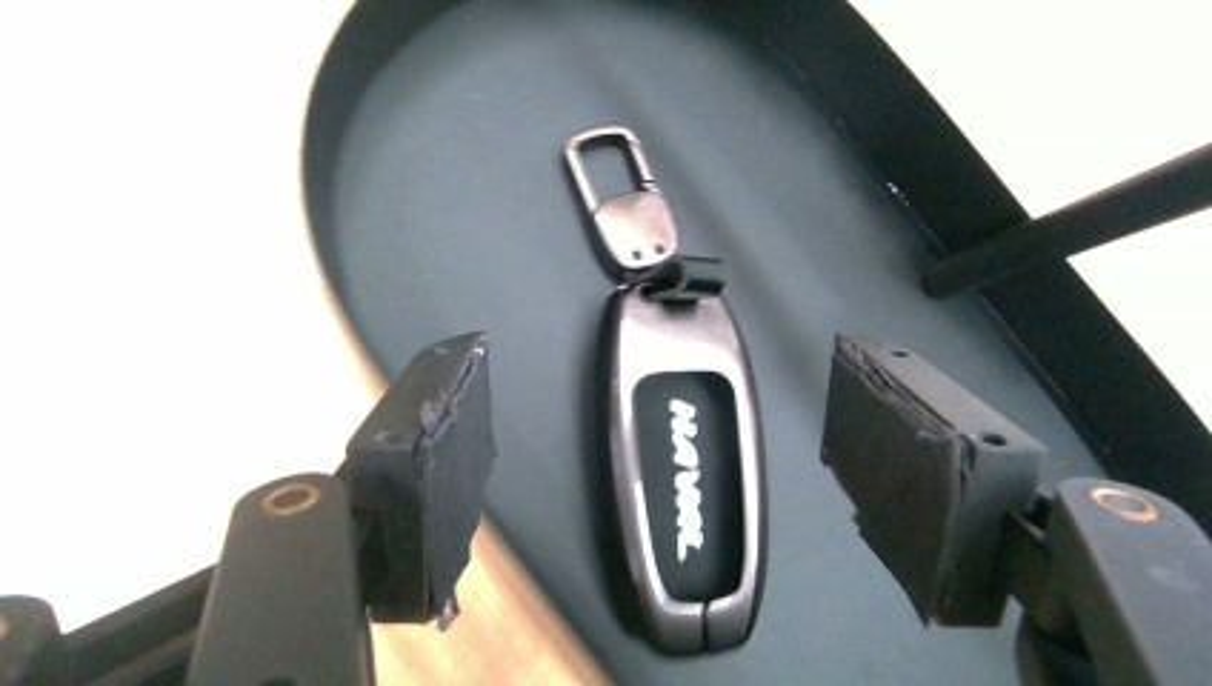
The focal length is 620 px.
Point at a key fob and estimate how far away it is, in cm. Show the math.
Location: (687, 470)
Edge pixels: (675, 304), (700, 649)
Apparent size = √((700 − 675)² + (649 − 304)²) = 346 px
Physical size ≈ 8.1 cm
Depth = focal length × physical size / apparent size = 620 × 8.1 / 346 = 14.5 cm
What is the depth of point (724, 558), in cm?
14.4
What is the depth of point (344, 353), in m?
0.153
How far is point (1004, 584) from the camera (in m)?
0.070
